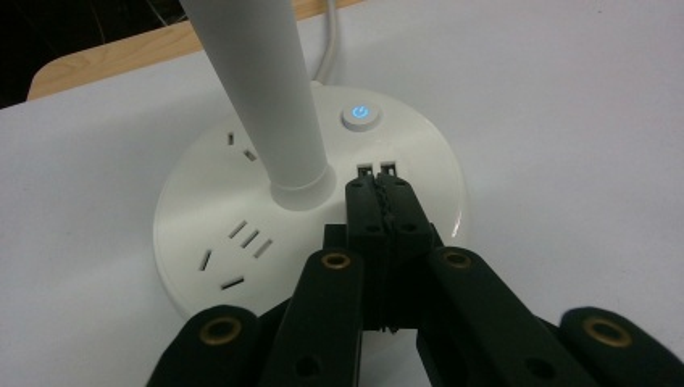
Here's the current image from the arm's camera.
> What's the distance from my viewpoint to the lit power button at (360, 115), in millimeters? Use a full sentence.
The lit power button at (360, 115) sits 144 millimeters from the camera.
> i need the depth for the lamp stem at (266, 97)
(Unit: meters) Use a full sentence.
Measured from the camera, the lamp stem at (266, 97) is 0.081 meters away.
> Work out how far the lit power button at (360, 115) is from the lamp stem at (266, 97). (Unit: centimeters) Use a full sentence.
The direct distance between the lit power button at (360, 115) and the lamp stem at (266, 97) works out to 6.8 centimeters.
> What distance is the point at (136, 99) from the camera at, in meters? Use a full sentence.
The point at (136, 99) has a depth from the camera of 0.224 meters.
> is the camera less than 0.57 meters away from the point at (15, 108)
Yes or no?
yes
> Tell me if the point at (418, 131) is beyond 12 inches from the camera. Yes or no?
no
